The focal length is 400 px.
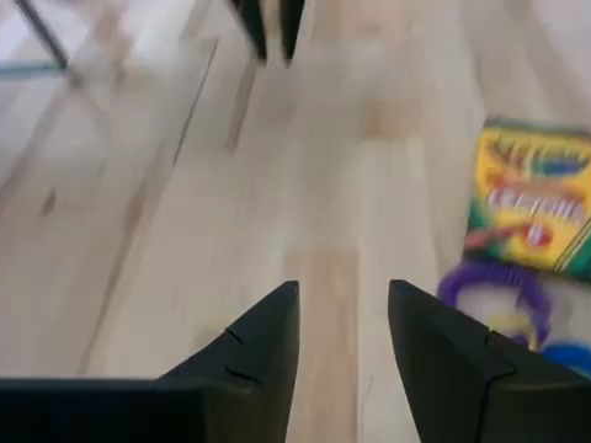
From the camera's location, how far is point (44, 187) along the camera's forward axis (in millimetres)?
293

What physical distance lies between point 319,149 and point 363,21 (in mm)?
171

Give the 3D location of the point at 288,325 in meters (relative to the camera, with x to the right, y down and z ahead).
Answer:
(-0.001, 0.021, 0.080)

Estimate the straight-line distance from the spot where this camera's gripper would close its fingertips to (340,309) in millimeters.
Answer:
106

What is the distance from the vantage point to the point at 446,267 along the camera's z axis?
217mm

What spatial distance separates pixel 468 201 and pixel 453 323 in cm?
18.2

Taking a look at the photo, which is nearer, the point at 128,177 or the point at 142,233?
the point at 142,233

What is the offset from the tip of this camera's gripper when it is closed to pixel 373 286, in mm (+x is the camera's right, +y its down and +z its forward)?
(29, 15, 107)

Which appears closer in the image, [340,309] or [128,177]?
[340,309]

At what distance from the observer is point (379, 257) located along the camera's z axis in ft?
0.74

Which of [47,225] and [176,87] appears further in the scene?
[176,87]

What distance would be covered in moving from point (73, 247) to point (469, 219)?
0.24 meters

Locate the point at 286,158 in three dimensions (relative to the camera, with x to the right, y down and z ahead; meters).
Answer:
(-0.006, -0.044, 0.280)

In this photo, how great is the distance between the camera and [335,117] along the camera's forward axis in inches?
11.77

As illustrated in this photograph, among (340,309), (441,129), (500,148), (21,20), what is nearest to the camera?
(340,309)

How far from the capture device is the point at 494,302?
20.2 cm

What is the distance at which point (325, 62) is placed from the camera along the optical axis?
0.34 meters

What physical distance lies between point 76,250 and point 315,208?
0.15m

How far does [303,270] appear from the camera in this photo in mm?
227

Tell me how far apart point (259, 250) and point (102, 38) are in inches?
12.51

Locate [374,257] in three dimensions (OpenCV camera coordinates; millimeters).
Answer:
(46, 21, 226)

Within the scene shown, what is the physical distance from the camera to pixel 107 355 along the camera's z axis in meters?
0.21

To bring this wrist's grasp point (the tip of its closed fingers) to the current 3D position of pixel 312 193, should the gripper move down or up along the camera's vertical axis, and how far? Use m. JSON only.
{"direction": "up", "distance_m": 0.038}

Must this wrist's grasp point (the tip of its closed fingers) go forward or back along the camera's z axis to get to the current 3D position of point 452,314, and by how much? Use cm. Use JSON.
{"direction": "back", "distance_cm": 2.7}

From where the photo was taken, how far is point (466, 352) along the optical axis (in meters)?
0.07

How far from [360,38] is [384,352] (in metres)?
0.28

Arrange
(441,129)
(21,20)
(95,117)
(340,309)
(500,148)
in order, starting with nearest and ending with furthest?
(340,309) → (500,148) → (441,129) → (95,117) → (21,20)
